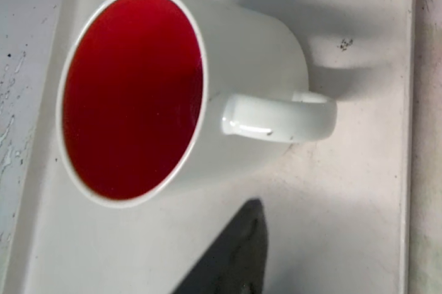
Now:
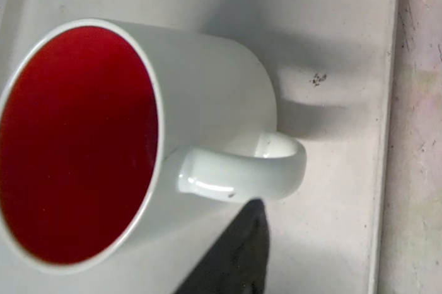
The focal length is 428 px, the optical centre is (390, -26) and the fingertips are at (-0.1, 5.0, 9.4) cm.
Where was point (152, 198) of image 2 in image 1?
[199, 139]
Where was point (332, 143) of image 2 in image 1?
[361, 101]
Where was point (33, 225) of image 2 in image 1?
[96, 168]
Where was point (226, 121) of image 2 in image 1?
[263, 80]
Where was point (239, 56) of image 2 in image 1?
[272, 26]
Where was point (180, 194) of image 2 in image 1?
[224, 136]
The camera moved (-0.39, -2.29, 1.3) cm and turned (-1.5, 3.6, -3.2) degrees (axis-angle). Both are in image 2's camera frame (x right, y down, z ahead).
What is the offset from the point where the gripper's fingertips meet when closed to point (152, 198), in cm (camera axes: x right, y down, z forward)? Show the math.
Match in image 1: (199, 139)
Lens distortion: small
Without the rotation = (199, 139) rotated by (1.5, -3.6, 3.2) degrees = (159, 119)
Disparity in y = 119 − 198 = -79 px
Pixels from centre = 119 − (-26) = 145 px
Depth = (focal length × move down − pixels from centre × move ahead) ÷ disparity = (428 × (-2.29) − 145 × 1.3) ÷ (-79) = (-980.12 − 188.5) ÷ (-79) = -1168.62 ÷ (-79) = 14.8 cm
Right of the camera ≈ -8.3 cm
Down from the camera ≈ 7.3 cm
From the fingertips = (right, down, depth) − fingertips = (-8.3, 7.3, 14.8) − (-0.1, 5.0, 9.4) = (-8.2, 2.3, 5.4) cm
Between the fingers? no
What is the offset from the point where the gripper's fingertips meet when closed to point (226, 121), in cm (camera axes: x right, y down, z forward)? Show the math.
Match in image 1: (263, 80)
Lens distortion: small
Without the rotation = (263, 80) rotated by (1.5, -3.6, 3.2) degrees = (228, 62)
Disparity in y = 62 − 121 = -59 px
Pixels from centre = 62 − (-26) = 88 px
Depth = (focal length × move down − pixels from centre × move ahead) ÷ disparity = (428 × (-2.29) − 88 × 1.3) ÷ (-59) = (-980.12 − 114.4) ÷ (-59) = -1094.52 ÷ (-59) = 18.6 cm
Right of the camera ≈ -7.1 cm
Down from the camera ≈ 6.0 cm
From the fingertips = (right, down, depth) − fingertips = (-7.1, 6.0, 18.6) − (-0.1, 5.0, 9.4) = (-7.0, 1.0, 9.2) cm
Between the fingers? no
